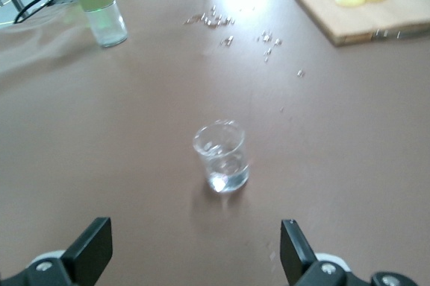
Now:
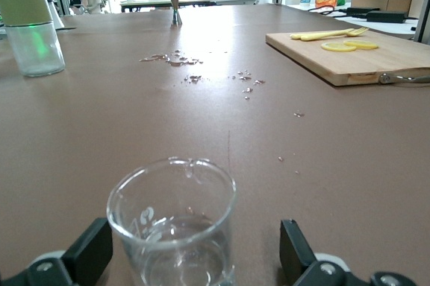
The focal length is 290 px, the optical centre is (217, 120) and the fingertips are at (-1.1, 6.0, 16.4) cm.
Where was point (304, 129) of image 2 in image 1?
[304, 90]
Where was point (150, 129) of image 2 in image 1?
[199, 91]
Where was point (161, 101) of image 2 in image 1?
[204, 66]
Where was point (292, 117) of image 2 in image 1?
[297, 78]
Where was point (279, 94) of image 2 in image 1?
[291, 56]
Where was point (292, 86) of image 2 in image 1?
[302, 47]
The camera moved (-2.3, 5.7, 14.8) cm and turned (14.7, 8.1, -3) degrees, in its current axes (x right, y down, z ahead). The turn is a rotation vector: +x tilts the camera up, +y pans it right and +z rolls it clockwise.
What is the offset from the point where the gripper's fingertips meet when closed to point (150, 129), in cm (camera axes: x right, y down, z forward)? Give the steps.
Match in image 1: (199, 91)
Lens distortion: small
Without the rotation = (199, 91) rotated by (-14.7, -8.1, 3) degrees = (156, 164)
Parallax in y = 164 − 129 = 35 px
Pixels from centre = 164 − 120 = 44 px
Depth = (focal length × move down − pixels from centre × move ahead) ÷ parallax = (290 × 5.7 − 44 × 14.8) ÷ 35 = (1653 − 651.2) ÷ 35 = 1001.8 ÷ 35 = 28.6 cm
Right of the camera = (x − centre x) × depth ÷ focal length = (150 − 217) × 28.6 ÷ 290 = -6.6 cm
Down from the camera = (y − centre y) × depth ÷ focal length = (129 − 120) × 28.6 ÷ 290 = 0.9 cm
From the fingertips = (right, down, depth) − fingertips = (-6.6, 0.9, 28.6) − (-1.1, 6.0, 16.4) = (-5.5, -5.1, 12.2) cm
Is that point where the fingertips would close? no
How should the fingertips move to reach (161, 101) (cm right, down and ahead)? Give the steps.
Match in image 1: (204, 66)
Lens distortion: small
Without the rotation = (204, 66) rotated by (-14.7, -8.1, 3) degrees = (164, 139)
Parallax in y = 139 − 101 = 38 px
Pixels from centre = 139 − 120 = 19 px
Depth = (focal length × move down − pixels from centre × move ahead) ÷ parallax = (290 × 5.7 − 19 × 14.8) ÷ 38 = (1653 − 281.2) ÷ 38 = 1371.8 ÷ 38 = 36.1 cm
Right of the camera = (x − centre x) × depth ÷ focal length = (161 − 217) × 36.1 ÷ 290 = -7.0 cm
Down from the camera = (y − centre y) × depth ÷ focal length = (101 − 120) × 36.1 ÷ 290 = -2.4 cm
From the fingertips = (right, down, depth) − fingertips = (-7.0, -2.4, 36.1) − (-1.1, 6.0, 16.4) = (-5.9, -8.4, 19.7) cm
Is that point where the fingertips would close? no
